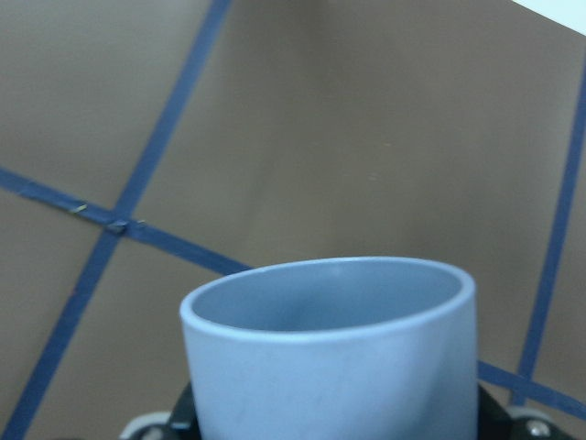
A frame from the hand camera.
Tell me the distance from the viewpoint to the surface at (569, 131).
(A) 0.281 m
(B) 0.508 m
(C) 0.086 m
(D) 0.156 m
A
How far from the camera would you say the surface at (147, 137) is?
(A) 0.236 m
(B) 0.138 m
A
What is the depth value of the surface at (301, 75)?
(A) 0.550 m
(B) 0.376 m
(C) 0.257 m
C
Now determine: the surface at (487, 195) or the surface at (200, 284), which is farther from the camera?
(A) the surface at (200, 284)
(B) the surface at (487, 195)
B
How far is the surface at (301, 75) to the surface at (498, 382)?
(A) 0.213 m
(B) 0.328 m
A
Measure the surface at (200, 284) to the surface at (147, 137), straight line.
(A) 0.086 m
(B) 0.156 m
A
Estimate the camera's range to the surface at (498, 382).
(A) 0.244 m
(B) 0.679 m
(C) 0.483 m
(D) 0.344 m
A
